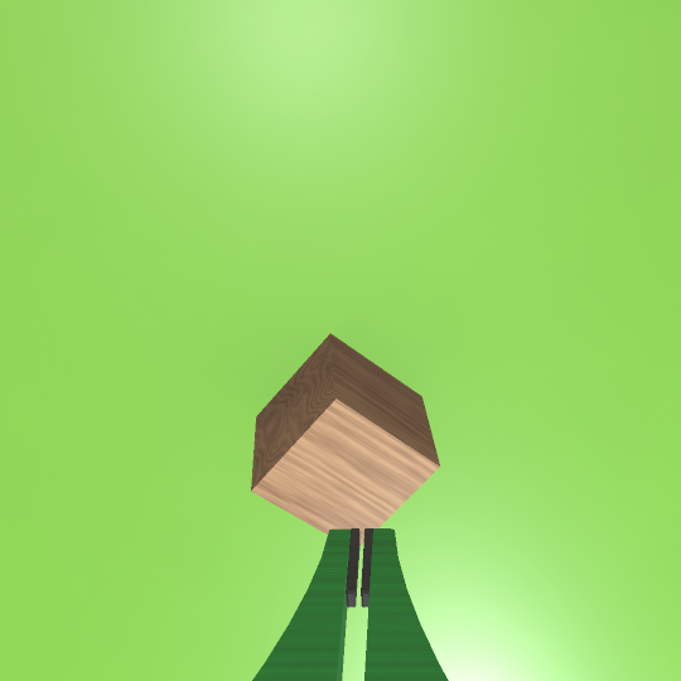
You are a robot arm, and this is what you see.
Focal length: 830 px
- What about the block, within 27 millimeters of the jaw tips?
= no
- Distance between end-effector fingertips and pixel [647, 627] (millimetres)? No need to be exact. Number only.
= 181
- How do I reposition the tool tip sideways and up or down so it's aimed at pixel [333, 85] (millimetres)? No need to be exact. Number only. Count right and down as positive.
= [-9, -74]
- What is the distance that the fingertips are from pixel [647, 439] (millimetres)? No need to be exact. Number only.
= 129
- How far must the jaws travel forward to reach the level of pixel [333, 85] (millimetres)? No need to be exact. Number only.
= 78
